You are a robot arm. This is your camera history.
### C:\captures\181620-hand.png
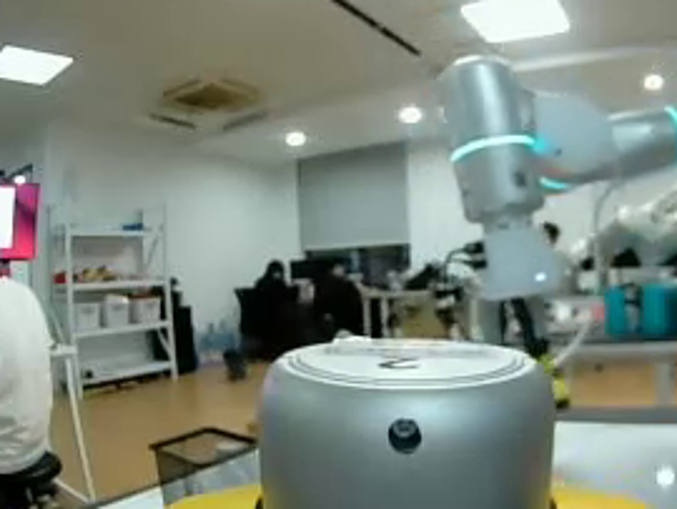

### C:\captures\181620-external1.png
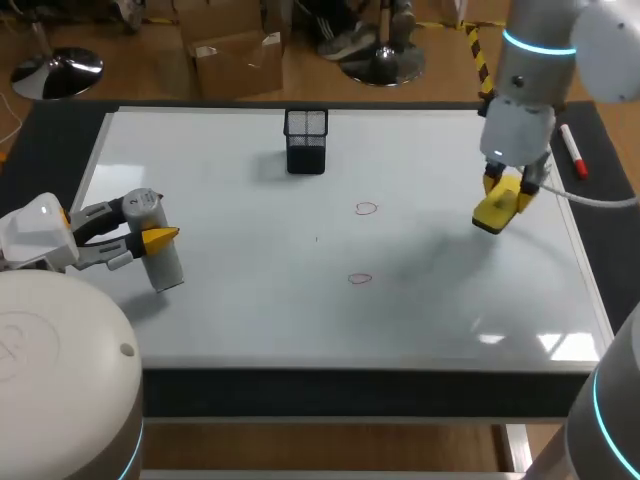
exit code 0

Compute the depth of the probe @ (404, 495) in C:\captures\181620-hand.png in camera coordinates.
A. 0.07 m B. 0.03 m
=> A
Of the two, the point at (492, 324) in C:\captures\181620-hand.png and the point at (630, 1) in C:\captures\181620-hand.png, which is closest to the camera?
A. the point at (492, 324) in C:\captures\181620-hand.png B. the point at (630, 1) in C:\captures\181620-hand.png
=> A
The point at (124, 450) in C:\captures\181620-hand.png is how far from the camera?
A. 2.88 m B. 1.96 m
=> A
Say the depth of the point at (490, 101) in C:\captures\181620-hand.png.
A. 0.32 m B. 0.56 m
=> B
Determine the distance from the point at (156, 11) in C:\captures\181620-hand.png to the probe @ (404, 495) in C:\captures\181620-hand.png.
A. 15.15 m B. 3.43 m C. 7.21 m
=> B
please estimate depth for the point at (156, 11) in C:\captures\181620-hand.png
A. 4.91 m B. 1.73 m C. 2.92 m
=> C
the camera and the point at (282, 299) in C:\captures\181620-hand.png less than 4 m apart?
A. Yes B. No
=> B
